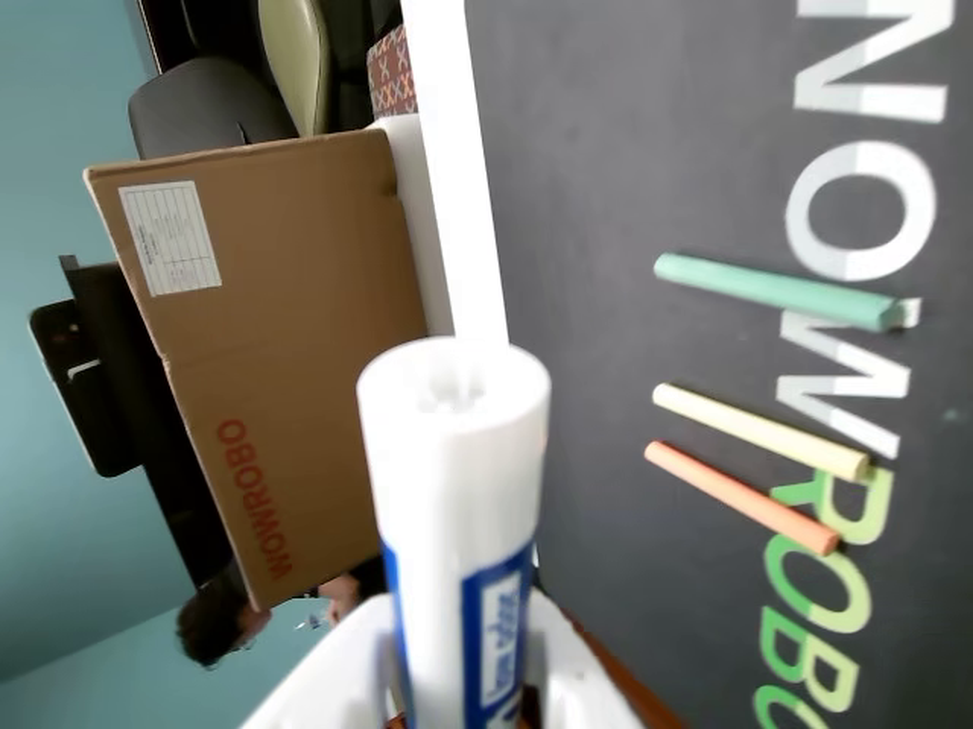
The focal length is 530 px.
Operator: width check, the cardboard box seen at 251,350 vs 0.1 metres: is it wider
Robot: yes
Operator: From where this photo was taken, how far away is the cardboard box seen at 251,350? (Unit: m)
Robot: 0.424 metres
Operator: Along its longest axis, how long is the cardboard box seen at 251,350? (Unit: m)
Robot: 0.328 metres
